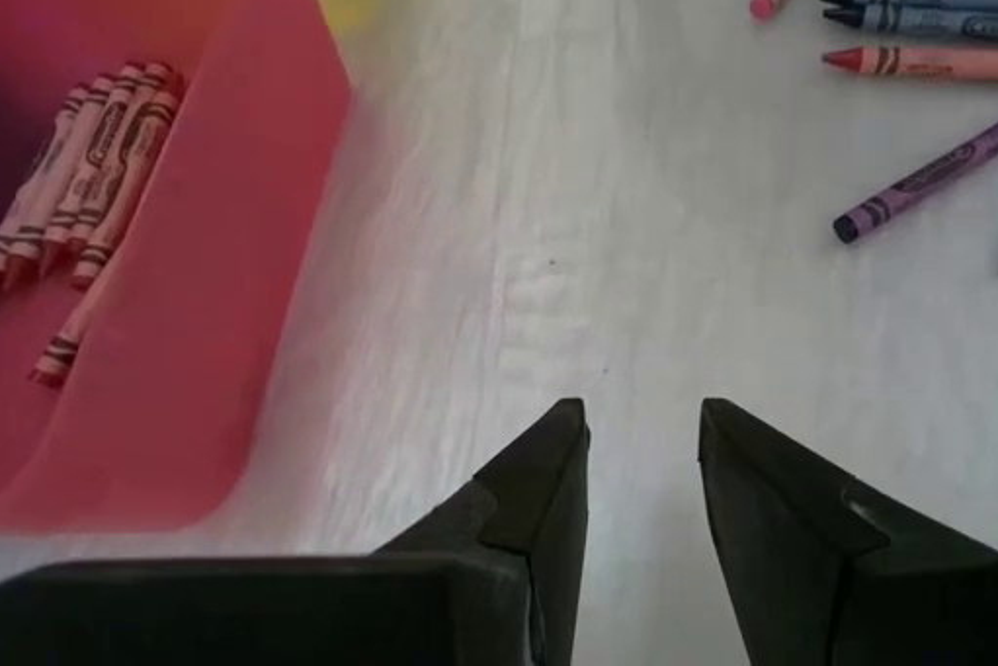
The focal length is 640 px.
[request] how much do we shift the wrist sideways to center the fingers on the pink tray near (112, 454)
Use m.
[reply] Roughly 0.109 m to the left for the pink tray near (112, 454).
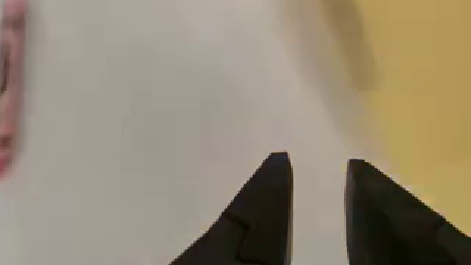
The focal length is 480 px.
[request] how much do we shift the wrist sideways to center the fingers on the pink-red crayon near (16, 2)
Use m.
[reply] Roughly 0.157 m to the left for the pink-red crayon near (16, 2).
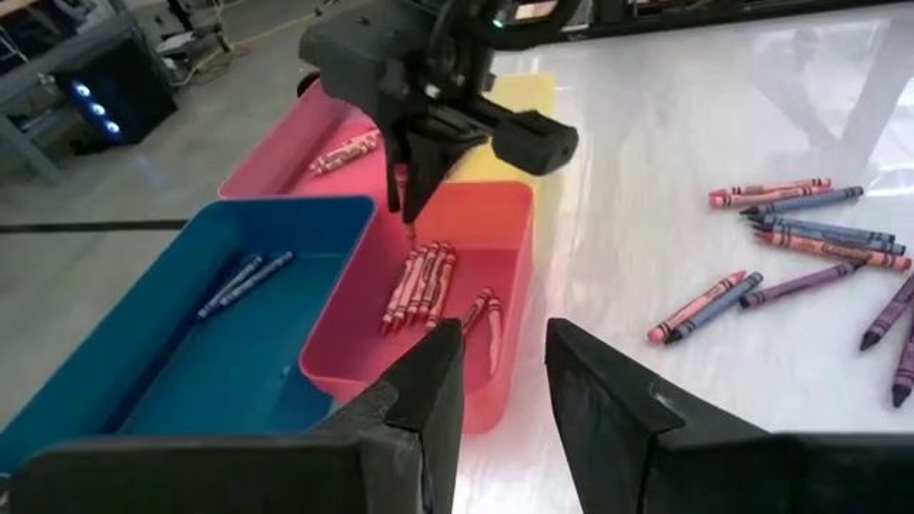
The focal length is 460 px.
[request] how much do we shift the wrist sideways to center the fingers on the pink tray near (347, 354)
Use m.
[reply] Roughly 0.094 m to the left for the pink tray near (347, 354).
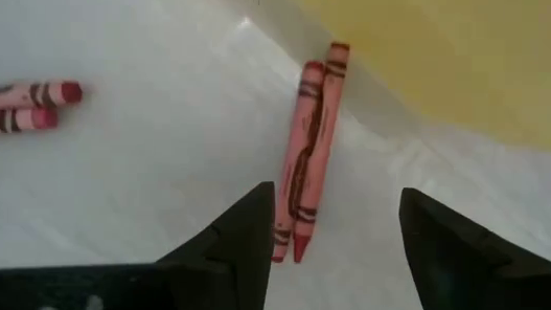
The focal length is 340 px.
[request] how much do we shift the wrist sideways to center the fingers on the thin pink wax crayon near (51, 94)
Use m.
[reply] Roughly 0.108 m to the left for the thin pink wax crayon near (51, 94).
